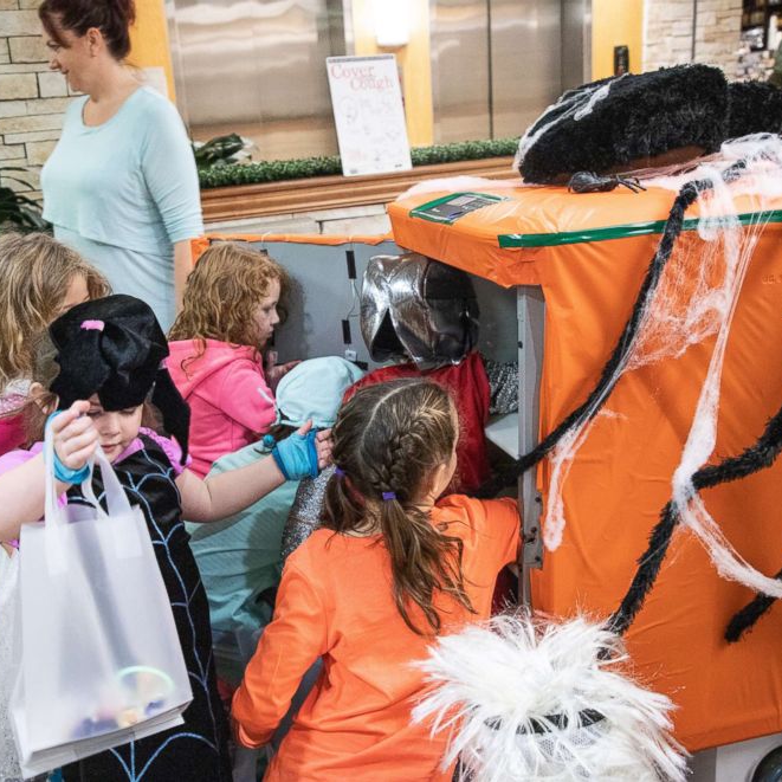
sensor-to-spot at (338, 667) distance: 1.56 metres.
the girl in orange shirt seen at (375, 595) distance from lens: 1.56 metres.
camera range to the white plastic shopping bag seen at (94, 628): 1.33 metres.
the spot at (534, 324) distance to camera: 1.47 metres.
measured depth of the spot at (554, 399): 1.47 metres.
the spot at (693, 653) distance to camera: 1.62 metres.
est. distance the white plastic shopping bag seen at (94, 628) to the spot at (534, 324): 0.66 metres.
